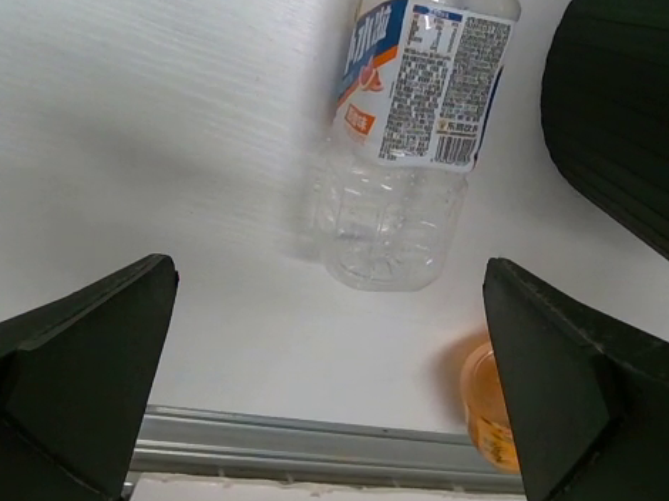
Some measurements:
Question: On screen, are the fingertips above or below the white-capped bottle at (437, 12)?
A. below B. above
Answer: A

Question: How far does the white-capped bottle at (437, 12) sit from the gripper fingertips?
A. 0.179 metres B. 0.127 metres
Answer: B

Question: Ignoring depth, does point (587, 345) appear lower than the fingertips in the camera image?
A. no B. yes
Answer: B

